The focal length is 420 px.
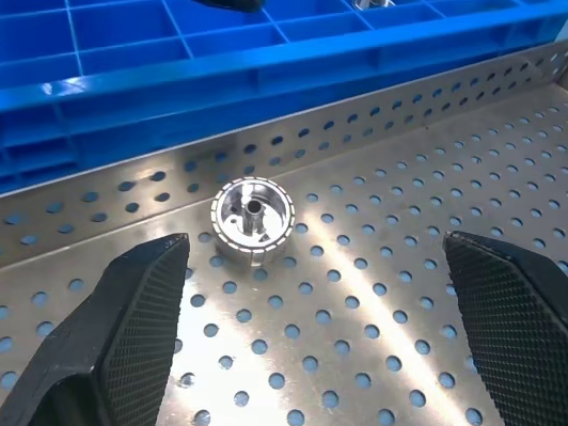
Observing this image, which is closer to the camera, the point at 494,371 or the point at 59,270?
the point at 494,371

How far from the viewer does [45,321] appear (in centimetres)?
17.6

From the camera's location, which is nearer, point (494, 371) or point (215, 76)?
point (494, 371)

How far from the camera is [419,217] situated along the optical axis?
236 millimetres

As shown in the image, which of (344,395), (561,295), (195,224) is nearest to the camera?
(561,295)

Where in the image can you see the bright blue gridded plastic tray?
[94,41]

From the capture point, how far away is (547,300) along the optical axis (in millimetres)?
69

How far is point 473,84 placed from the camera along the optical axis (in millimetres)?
276

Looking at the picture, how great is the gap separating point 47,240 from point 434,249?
191mm

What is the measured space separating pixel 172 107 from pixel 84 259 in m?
0.084

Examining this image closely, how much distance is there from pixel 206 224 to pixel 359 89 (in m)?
0.129

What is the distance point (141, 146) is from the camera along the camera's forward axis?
21.8 centimetres

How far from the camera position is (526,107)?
0.308 m

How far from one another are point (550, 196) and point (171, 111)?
0.226 meters

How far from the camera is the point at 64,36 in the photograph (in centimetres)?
25.1

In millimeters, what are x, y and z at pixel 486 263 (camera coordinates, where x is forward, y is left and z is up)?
(86, -41, -10)

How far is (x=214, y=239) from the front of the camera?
0.694ft

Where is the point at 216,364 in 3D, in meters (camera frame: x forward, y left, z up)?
(0.176, 0.028, -0.063)
